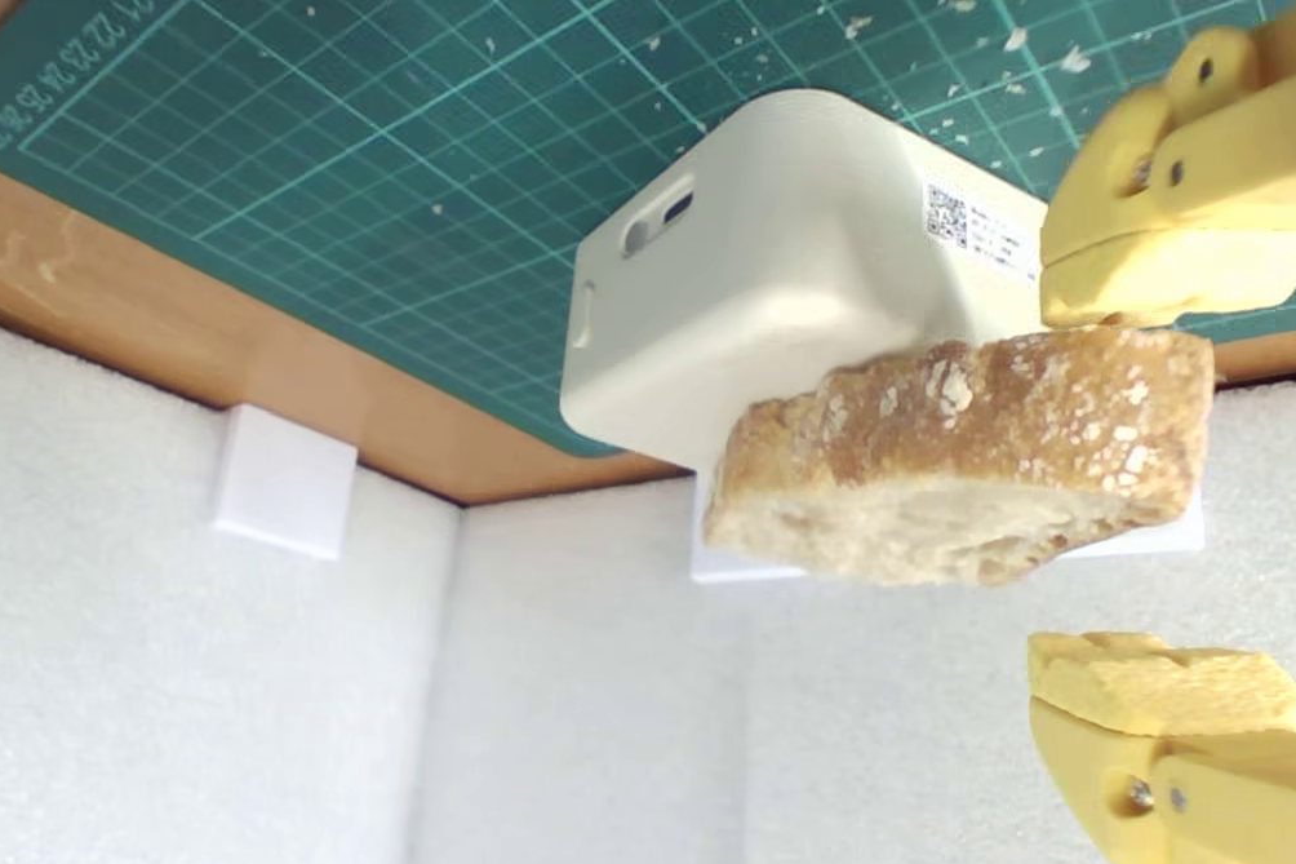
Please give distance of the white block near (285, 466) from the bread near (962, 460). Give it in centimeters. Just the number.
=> 38.3
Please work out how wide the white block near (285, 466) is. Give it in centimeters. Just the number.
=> 7.5
